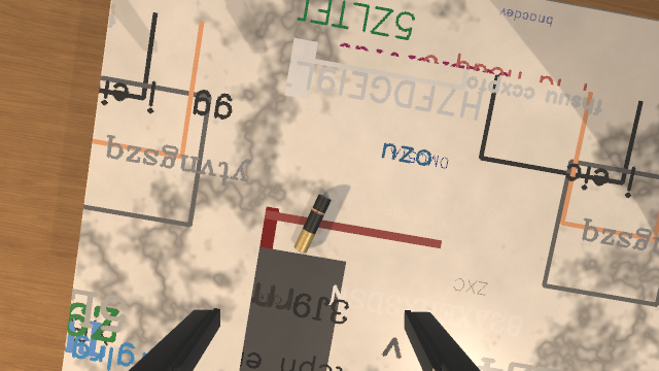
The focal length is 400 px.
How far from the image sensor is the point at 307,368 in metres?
0.313

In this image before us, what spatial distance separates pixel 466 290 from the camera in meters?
0.310

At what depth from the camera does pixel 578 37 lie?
29.7 centimetres

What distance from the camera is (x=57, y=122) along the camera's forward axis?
1.095m

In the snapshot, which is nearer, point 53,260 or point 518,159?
point 518,159

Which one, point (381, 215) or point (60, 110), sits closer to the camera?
point (381, 215)

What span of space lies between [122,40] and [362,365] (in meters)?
0.303

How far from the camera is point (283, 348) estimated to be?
1.024 feet

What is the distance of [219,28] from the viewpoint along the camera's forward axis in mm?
294

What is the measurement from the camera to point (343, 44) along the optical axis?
0.296 m

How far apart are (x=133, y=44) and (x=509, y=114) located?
0.282m

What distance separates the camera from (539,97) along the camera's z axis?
0.300 meters

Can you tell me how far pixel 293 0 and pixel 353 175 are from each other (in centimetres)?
13.5

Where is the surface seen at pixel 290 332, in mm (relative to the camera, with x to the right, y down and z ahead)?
(-30, 113, 311)

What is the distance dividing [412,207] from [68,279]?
3.831 feet

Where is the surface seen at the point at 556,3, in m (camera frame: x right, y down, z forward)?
(0.166, -0.133, 0.295)

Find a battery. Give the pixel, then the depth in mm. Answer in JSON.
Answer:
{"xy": [312, 224], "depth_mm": 295}
